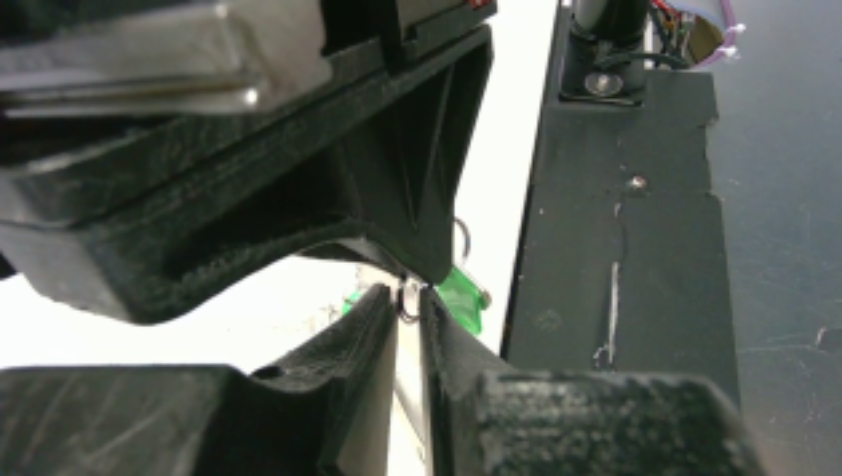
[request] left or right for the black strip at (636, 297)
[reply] Pretty sure it's right.
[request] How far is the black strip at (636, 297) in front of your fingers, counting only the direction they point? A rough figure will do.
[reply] 70 millimeters along the approach axis.
